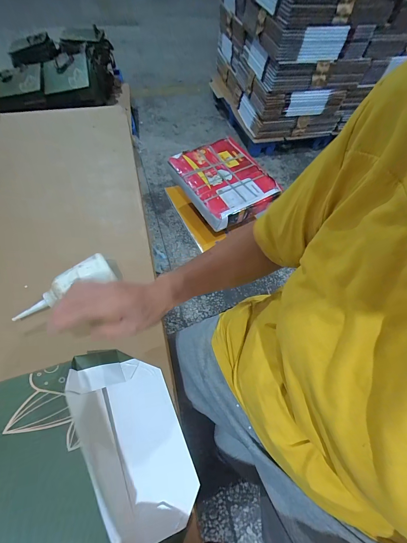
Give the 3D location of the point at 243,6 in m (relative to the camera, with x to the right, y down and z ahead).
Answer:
(0.245, -1.563, 1.823)

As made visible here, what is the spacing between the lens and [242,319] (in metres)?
0.440

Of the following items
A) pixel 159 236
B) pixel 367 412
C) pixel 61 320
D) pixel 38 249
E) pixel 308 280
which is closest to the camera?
pixel 367 412

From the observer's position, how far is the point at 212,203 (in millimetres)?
1321

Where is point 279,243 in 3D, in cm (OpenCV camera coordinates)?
(9.9, -3.1, 34.4)

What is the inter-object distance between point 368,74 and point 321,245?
75.04 inches

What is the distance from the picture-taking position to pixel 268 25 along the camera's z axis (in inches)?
59.11

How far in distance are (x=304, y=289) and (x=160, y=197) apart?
59.44 inches

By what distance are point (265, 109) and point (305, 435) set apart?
5.969ft

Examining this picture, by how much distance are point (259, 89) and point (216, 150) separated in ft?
1.672

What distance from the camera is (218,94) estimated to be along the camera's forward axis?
2213 mm

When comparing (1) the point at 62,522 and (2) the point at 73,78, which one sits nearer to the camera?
(1) the point at 62,522

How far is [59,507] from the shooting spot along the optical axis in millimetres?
262

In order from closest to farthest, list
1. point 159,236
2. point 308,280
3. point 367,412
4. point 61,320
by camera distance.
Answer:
point 367,412
point 308,280
point 61,320
point 159,236

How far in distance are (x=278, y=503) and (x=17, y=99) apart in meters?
1.923

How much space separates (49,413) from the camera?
313mm

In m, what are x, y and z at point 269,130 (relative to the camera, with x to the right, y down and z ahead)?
(0.416, -0.855, 1.778)

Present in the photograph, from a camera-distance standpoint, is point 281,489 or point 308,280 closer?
point 308,280

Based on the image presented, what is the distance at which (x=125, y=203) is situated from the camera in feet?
2.207

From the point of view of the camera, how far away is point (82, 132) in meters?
0.723

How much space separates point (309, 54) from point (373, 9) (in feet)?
0.951

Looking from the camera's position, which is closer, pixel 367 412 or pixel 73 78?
pixel 367 412

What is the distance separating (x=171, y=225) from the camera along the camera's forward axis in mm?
1512
